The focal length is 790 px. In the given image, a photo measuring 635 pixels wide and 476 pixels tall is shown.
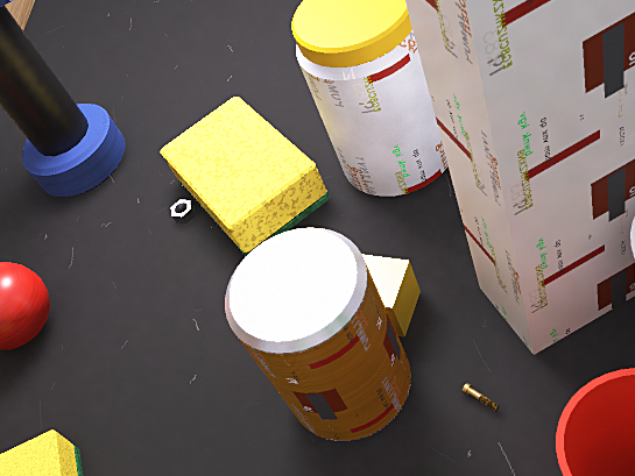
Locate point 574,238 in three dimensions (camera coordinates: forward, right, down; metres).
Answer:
(0.387, 0.125, 0.000)

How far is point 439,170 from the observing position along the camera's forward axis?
0.539m

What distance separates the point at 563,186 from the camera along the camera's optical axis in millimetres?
356

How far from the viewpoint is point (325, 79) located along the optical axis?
47.2 centimetres

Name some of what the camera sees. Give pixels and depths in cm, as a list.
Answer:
- nut [187,212]: 59.1 cm
- sponge [245,175]: 55.4 cm
- can [320,332]: 36.7 cm

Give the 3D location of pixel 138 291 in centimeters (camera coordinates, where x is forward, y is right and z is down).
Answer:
(56.9, -12.9, 3.9)

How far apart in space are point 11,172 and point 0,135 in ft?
0.202

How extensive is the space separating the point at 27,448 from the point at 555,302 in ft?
1.047

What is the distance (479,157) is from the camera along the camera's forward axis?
1.132 feet

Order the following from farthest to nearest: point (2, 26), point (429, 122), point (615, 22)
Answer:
1. point (2, 26)
2. point (429, 122)
3. point (615, 22)

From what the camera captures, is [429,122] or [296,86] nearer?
[429,122]

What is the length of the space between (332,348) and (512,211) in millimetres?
104

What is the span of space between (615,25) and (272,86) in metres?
0.395

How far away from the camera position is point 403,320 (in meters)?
0.475

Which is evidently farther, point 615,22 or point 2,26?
point 2,26

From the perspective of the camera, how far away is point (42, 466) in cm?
46.5

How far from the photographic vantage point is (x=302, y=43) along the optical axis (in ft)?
1.534

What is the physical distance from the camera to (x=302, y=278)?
1.275ft
